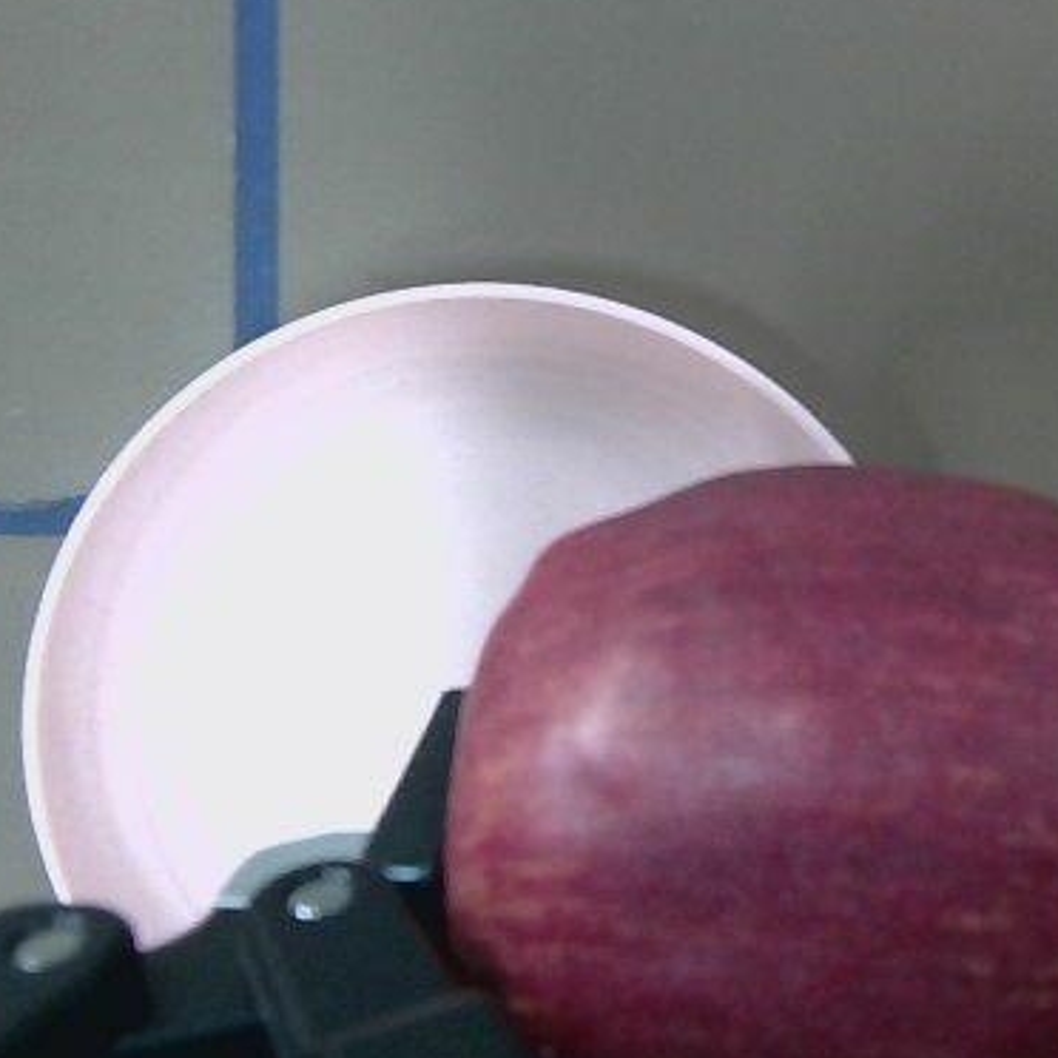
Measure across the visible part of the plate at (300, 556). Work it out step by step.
True span ≈ 17.0 cm
Edges: (29, 797), (656, 316)
Apparent span = √((656 - 29)² + (797 - 316)²) = 790 px
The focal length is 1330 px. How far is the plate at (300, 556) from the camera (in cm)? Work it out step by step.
Distance = focal length · true span / apparent span = 1330 · 17.0 / 790 = 28.6 cm
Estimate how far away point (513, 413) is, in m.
0.29
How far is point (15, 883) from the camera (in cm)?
31.7
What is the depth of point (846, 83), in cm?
29.2
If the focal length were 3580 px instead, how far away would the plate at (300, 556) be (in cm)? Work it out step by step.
Distance = focal length · true span / apparent span = 3580 · 17.0 / 790 = 77.0 cm
